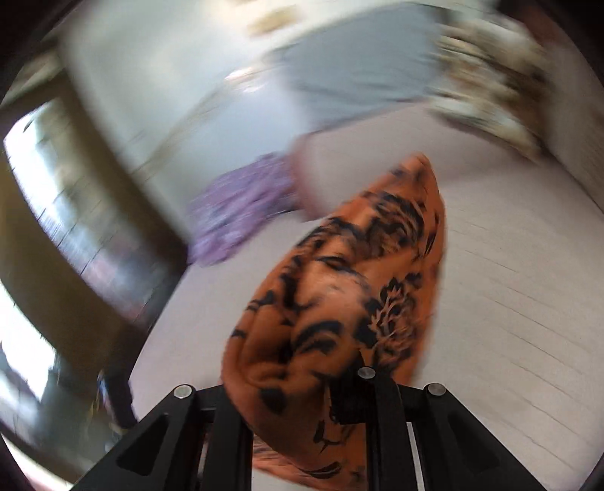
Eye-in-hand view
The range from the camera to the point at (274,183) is 76.9 centimeters.
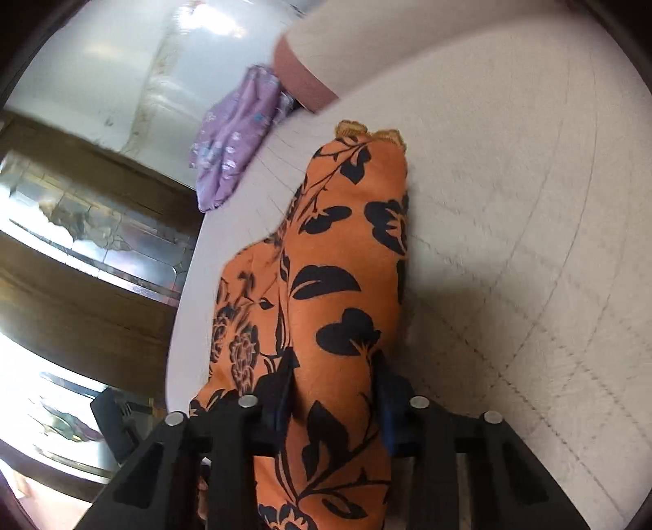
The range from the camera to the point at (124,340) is 81.4 centimeters.
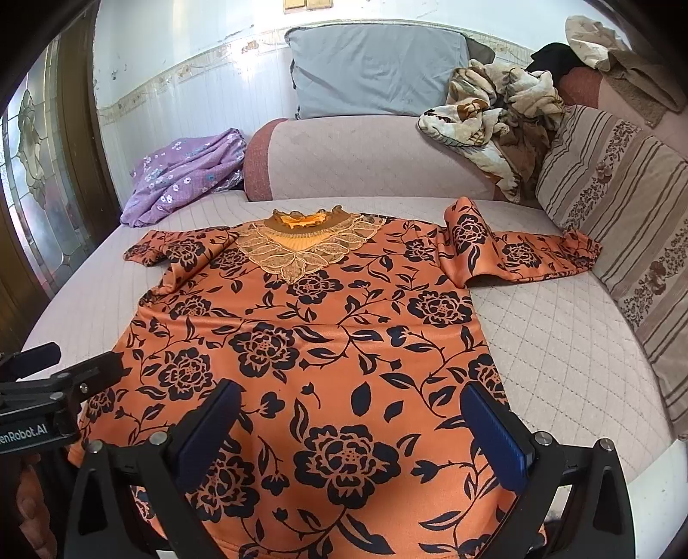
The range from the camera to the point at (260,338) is 28.0 centimeters.
